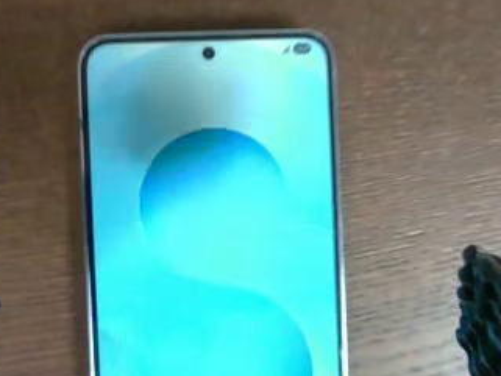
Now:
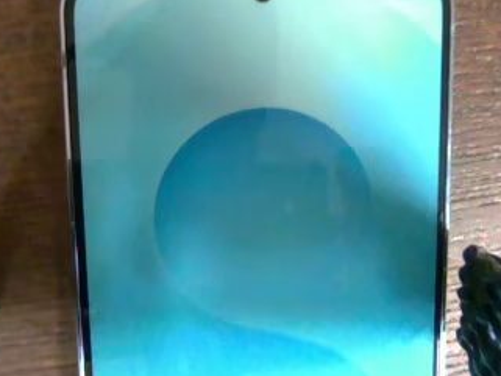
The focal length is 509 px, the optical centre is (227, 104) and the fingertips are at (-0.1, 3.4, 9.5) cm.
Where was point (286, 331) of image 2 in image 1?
[231, 282]
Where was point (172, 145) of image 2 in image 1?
[150, 155]
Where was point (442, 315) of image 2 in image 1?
[341, 272]
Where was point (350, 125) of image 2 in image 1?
[270, 140]
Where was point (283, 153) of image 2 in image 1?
[226, 159]
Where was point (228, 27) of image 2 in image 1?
[187, 76]
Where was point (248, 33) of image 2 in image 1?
[200, 80]
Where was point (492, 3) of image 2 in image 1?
[367, 57]
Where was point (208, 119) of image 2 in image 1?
[174, 137]
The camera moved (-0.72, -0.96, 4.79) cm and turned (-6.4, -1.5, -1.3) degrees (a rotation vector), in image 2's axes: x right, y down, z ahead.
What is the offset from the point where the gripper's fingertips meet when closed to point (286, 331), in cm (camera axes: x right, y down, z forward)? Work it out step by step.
Same point in image 1: (231, 282)
Lens distortion: small
With the camera's turn undone = (231, 282) rotated by (6.4, 1.5, 1.3) degrees = (241, 221)
Shift in y = 221 - 331 = -110 px
Pixels from centre = 221 - 104 = 117 px
Depth = (focal length * move down - pixels from centre * move ahead) / shift = (509 * (-0.96) - 117 * 4.79) / (-110) = (-488.64 - 560.43) / (-110) = -1049.07 / (-110) = 9.5 cm
Right of the camera = (x - centre x) * depth / focal length = (286 - 227) * 9.5 / 509 = 1.1 cm
Down from the camera = (y - centre y) * depth / focal length = (331 - 104) * 9.5 / 509 = 4.2 cm
From the fingertips = (right, down, depth) - fingertips = (1.1, 4.2, 9.5) - (-0.1, 3.4, 9.5) = (1.2, 0.8, 0.0) cm
Between the fingers? yes
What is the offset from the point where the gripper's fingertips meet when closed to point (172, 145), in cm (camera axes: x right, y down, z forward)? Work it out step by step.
Same point in image 1: (150, 155)
Lens distortion: small
With the camera's turn undone = (150, 155) rotated by (6.4, 1.5, 1.3) degrees = (163, 96)
Shift in y = 96 - 145 = -49 px
Pixels from centre = 96 - 104 = -8 px
Depth = (focal length * move down - pixels from centre * move ahead) / shift = (509 * (-0.96) - (-8) * 4.79) / (-49) = (-488.64 - (-38.32)) / (-49) = -450.32 / (-49) = 9.2 cm
Right of the camera = (x - centre x) * depth / focal length = (172 - 227) * 9.2 / 509 = -1.0 cm
Down from the camera = (y - centre y) * depth / focal length = (145 - 104) * 9.2 / 509 = 0.7 cm
From the fingertips = (right, down, depth) - fingertips = (-1.0, 0.7, 9.2) - (-0.1, 3.4, 9.5) = (-0.9, -2.7, -0.3) cm
Between the fingers? no
